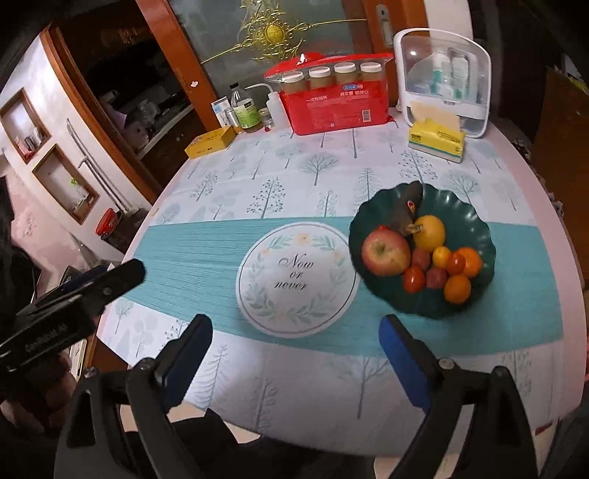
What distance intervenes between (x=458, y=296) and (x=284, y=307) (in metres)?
0.246

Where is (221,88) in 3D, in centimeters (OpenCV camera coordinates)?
(-28.5, -63.5, 66.2)

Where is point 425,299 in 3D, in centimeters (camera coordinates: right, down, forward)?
(17.5, 6.2, 26.1)

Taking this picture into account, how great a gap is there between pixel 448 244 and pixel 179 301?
0.491 metres

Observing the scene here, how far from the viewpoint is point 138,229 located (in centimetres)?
132.9

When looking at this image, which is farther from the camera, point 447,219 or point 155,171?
point 155,171

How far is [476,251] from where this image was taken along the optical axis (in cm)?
24.2

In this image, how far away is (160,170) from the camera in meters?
1.340

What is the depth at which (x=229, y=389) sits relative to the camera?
278 millimetres

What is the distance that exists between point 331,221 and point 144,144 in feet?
5.128

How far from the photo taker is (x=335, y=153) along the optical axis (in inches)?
19.79

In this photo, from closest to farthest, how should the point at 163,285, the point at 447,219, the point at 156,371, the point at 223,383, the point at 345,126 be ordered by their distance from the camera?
the point at 156,371, the point at 223,383, the point at 447,219, the point at 163,285, the point at 345,126

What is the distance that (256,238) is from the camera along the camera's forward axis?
420 millimetres

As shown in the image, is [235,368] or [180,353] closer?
[180,353]

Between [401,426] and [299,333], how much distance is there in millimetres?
194

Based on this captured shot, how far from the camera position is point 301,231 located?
1.309 ft

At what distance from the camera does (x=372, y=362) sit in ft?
0.825
